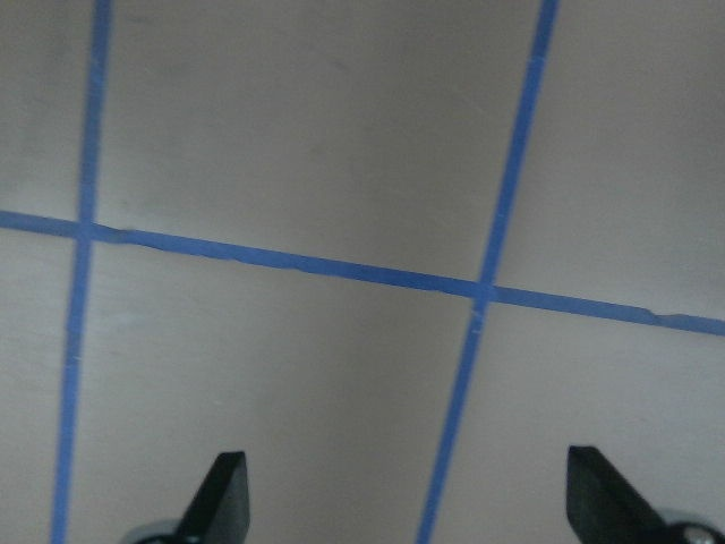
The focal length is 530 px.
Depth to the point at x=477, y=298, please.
~32.2 cm.
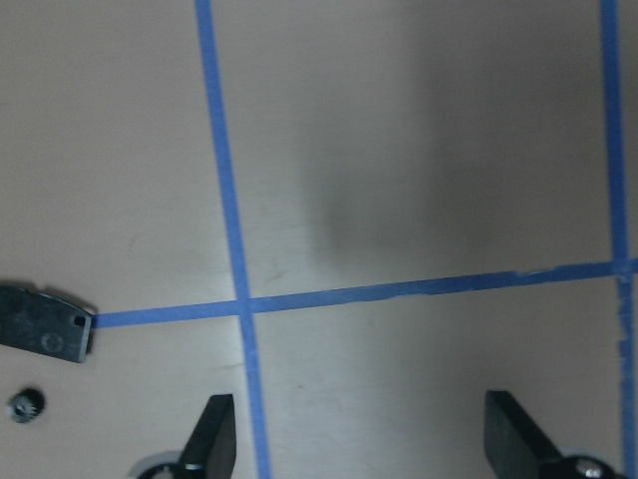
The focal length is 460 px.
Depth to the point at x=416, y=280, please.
~29.7 cm.
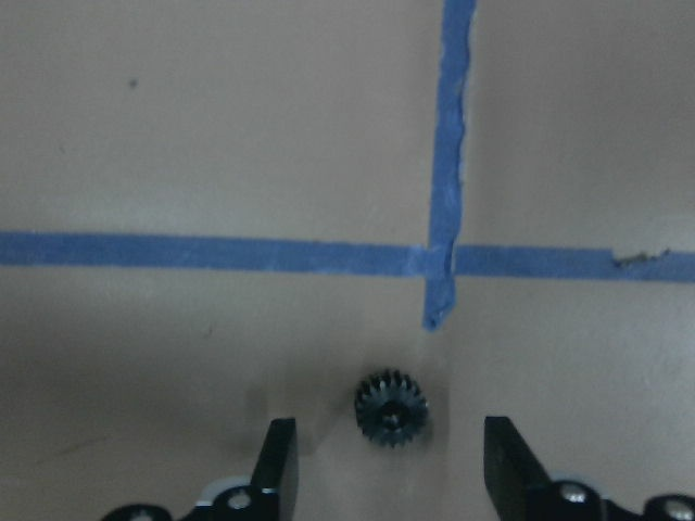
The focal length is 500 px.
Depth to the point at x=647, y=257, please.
~16.1 cm.
